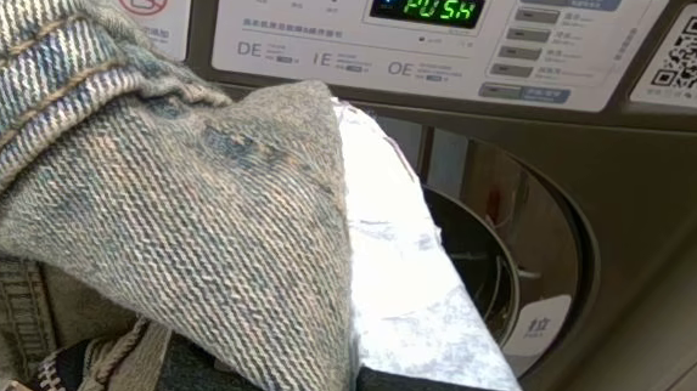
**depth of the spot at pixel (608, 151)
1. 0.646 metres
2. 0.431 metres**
1

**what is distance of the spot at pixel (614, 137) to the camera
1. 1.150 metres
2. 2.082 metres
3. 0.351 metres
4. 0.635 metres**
4

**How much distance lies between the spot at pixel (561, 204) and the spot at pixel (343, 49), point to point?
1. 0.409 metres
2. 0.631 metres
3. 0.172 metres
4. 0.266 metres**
4

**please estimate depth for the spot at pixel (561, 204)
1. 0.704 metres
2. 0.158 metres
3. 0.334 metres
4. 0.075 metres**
1

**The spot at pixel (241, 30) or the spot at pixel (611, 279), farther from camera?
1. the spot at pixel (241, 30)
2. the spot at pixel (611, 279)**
2

